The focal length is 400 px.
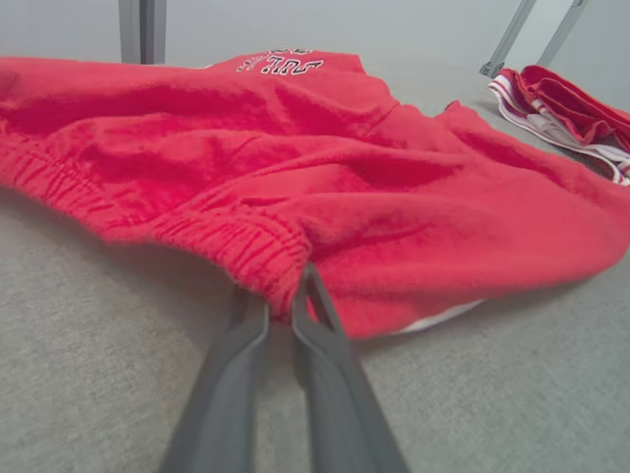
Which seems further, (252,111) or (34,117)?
(252,111)

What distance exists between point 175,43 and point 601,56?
913 mm

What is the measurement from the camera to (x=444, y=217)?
0.161 m

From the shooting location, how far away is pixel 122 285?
137 mm

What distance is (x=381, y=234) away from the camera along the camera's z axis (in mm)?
147

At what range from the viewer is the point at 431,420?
0.447ft

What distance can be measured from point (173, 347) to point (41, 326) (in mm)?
41

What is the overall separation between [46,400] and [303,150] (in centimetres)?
12.4

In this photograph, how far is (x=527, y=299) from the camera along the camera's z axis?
0.636 feet

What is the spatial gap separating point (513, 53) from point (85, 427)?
1.290m

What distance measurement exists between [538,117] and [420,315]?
30.7 cm

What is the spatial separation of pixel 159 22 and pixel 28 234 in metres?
0.537

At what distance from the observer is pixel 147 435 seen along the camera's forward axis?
106 mm

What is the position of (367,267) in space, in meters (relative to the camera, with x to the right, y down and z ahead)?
(0.018, 0.011, 0.141)

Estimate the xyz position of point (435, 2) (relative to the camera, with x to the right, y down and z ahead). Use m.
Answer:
(0.256, -0.497, 0.869)

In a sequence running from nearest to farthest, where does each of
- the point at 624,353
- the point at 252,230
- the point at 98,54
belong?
the point at 252,230
the point at 624,353
the point at 98,54

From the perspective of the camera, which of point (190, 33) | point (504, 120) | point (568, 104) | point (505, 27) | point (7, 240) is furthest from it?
point (505, 27)

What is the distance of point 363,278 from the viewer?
0.136 m

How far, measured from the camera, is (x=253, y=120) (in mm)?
198

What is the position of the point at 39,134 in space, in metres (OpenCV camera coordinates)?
(-0.111, -0.042, 0.154)

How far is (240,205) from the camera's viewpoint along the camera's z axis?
0.128m

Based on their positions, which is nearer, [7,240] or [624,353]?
[7,240]

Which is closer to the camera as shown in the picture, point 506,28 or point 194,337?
point 194,337
